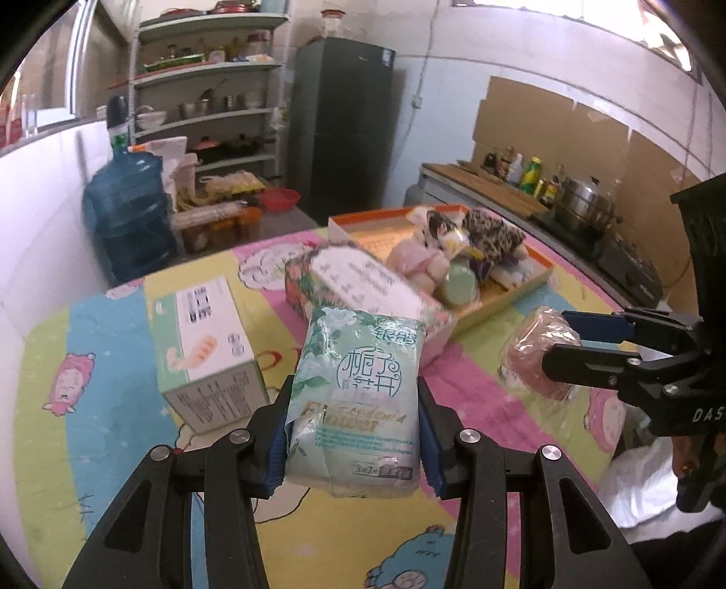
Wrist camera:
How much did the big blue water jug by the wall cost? I can't tell the price of the jug from a photo.
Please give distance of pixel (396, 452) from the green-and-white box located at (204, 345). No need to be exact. approximately 13 centimetres
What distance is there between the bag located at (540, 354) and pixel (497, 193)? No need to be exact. approximately 119 centimetres
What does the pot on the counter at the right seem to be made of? Shiny metal, likely stainless steel
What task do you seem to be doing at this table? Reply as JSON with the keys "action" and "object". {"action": "gripping or picking up", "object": "pale green and white plastic-wrapped pack"}
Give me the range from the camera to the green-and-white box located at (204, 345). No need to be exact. approximately 16 centimetres
